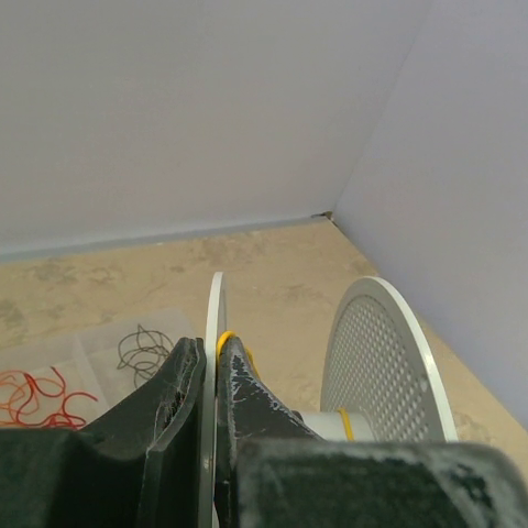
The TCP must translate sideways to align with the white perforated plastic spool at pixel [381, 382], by 6cm right.
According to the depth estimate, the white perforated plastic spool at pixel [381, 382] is 16cm from the camera.
